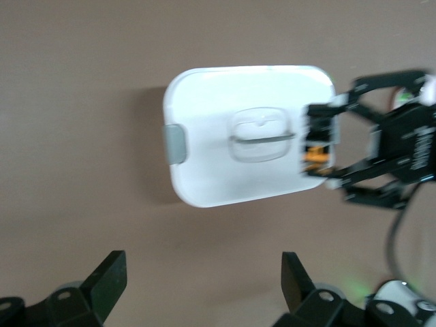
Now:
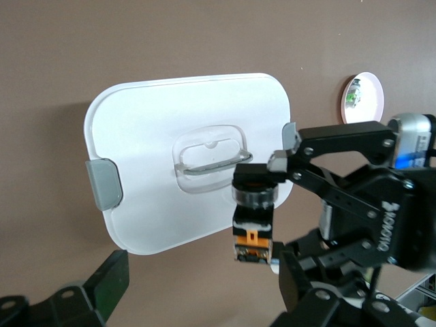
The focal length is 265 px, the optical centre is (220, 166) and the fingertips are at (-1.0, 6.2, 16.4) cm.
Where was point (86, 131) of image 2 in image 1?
[164, 103]
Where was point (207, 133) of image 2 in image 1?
[258, 114]
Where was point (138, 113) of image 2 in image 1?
[206, 91]
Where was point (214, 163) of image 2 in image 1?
[263, 138]
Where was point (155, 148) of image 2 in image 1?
[216, 120]
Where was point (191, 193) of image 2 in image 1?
[242, 161]
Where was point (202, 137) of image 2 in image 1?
[253, 117]
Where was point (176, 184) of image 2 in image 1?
[230, 152]
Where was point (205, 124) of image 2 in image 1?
[257, 105]
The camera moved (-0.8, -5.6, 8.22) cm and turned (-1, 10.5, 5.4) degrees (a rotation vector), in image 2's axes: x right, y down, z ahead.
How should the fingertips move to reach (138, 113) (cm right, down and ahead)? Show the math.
In image 1: (206, 91)
Lens distortion: small
Corrected for the turn = (206, 91) rotated by (1, -10.5, -5.4) degrees = (149, 88)
Shift in y = 88 - 113 = -25 px
Pixels from centre = 88 - 166 = -78 px
Depth = (focal length * move down - pixels from centre * move ahead) / shift = (265 * (-5.6) - (-78) * 8.22) / (-25) = (-1484 - (-641.16)) / (-25) = -842.84 / (-25) = 33.7 cm
Right of the camera = (x - centre x) * depth / focal length = (138 - 220) * 33.7 / 265 = -10.4 cm
Down from the camera = (y - centre y) * depth / focal length = (113 - 166) * 33.7 / 265 = -6.7 cm
From the fingertips = (right, down, depth) - fingertips = (-10.4, -6.7, 33.7) - (-1.0, 6.2, 16.4) = (-9.4, -12.9, 17.3) cm
Between the fingers? no
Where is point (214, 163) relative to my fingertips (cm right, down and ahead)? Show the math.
In image 1: (263, 138)
Lens distortion: small
Corrected for the turn = (263, 138) rotated by (1, -10.5, -5.4) degrees = (211, 132)
Shift in y = 132 - 163 = -31 px
Pixels from centre = 132 - 166 = -34 px
Depth = (focal length * move down - pixels from centre * move ahead) / shift = (265 * (-5.6) - (-34) * 8.22) / (-31) = (-1484 - (-279.48)) / (-31) = -1204.52 / (-31) = 38.9 cm
Right of the camera = (x - centre x) * depth / focal length = (214 - 220) * 38.9 / 265 = -0.9 cm
Down from the camera = (y - centre y) * depth / focal length = (163 - 166) * 38.9 / 265 = -0.4 cm
From the fingertips = (right, down, depth) - fingertips = (-0.9, -0.4, 38.9) - (-1.0, 6.2, 16.4) = (0.1, -6.6, 22.5) cm
Between the fingers? no
